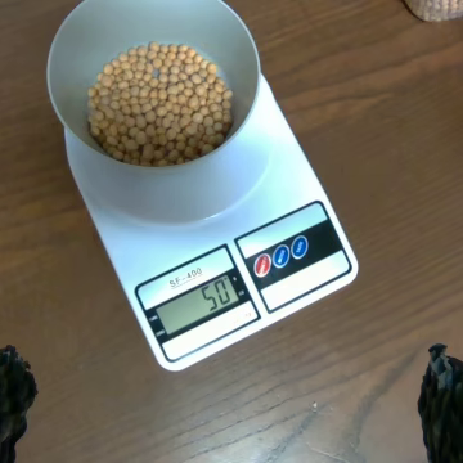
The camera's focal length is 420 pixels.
(1) what's the forward distance to the round buttons at x=281, y=257 from the fingertips along the approach axis
Solution: 18.0cm
(2) What's the horizontal offset of the display at x=205, y=296 from the tool tip in this view?
Solution: 1.6cm to the left
(3) Compute the depth of the display at x=205, y=296 in camera coordinates.
Solution: 27.8cm
(4) Along the tool's pointing axis, how far past the tip is the beans at x=158, y=104?
Solution: 20.7cm
(5) how far is the hand from the scale at x=124, y=225 at the finger tips
Solution: 19.9cm
(6) Should the TCP slide left or right to align with the round buttons at x=281, y=257?
Solution: right
(7) For alignment with the beans at x=158, y=104, is a rightward move of the end effector required? Write 1 for yes and 0 for no.
Solution: 0
